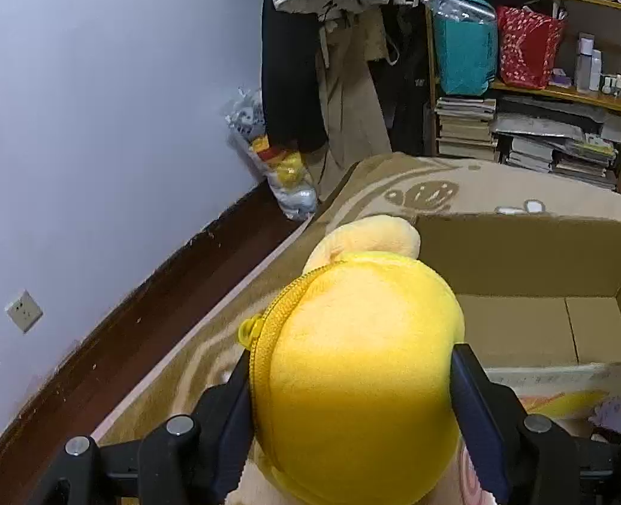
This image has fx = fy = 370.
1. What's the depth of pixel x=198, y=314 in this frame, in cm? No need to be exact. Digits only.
113
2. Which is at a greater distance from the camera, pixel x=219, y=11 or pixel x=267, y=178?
pixel x=267, y=178
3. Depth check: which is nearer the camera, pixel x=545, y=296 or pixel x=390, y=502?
pixel x=390, y=502
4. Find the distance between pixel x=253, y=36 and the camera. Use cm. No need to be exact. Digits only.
114
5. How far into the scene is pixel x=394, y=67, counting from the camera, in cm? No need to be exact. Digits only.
113
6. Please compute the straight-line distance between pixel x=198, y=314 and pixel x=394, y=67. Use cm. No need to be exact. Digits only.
104
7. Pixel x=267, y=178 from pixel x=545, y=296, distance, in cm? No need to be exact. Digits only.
109
